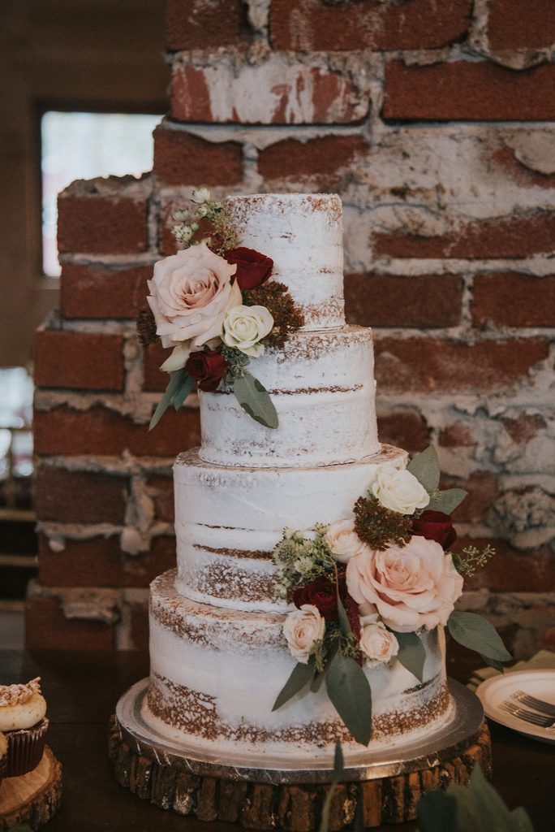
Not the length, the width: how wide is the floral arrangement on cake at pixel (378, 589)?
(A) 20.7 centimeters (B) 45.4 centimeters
(A) 20.7 centimeters
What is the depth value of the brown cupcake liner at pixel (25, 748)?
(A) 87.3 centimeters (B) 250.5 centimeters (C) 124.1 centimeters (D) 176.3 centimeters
(C) 124.1 centimeters
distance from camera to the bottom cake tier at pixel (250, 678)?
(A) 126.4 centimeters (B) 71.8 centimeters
(A) 126.4 centimeters
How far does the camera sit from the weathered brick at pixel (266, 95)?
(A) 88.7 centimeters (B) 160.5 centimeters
(B) 160.5 centimeters
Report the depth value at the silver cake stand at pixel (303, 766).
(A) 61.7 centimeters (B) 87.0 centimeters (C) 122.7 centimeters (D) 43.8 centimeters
(C) 122.7 centimeters
